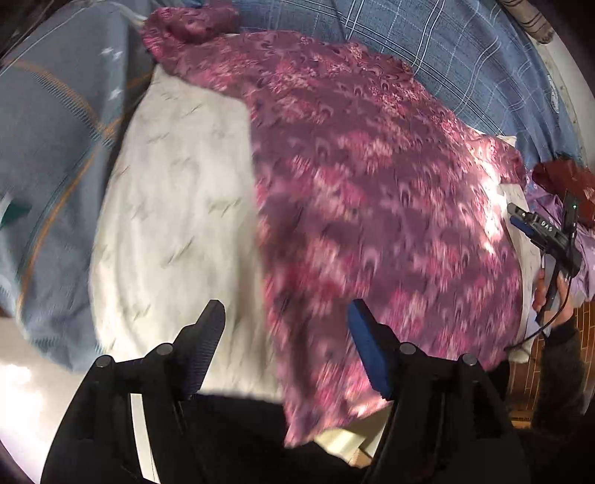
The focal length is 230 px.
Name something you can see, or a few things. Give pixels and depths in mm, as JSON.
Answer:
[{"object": "pale cream board", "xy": [175, 209], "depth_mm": 172}, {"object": "magenta garment", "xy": [372, 194], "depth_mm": 202}]

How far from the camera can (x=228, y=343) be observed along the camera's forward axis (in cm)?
15.5

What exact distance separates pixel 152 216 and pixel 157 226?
0.035 ft

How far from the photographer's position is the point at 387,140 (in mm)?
237

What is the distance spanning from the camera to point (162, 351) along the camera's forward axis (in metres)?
0.07

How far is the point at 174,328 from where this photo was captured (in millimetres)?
147

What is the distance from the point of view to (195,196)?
17.8 cm

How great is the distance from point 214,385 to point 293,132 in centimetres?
23.9

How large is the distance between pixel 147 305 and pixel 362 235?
0.599 ft

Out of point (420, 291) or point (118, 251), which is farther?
point (420, 291)

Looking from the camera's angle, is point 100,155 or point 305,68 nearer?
point 100,155

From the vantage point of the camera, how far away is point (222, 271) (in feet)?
0.55

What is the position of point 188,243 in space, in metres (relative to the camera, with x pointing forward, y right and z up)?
(0.166, -0.077, 0.001)

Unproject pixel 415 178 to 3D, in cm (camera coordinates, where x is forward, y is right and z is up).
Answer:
(23.1, 15.1, 7.7)

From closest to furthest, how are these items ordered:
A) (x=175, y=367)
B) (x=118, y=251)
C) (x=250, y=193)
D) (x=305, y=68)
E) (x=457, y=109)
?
(x=175, y=367) → (x=118, y=251) → (x=250, y=193) → (x=305, y=68) → (x=457, y=109)

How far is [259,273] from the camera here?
0.572ft

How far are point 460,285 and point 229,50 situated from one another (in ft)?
1.38

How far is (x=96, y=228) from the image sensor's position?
140mm
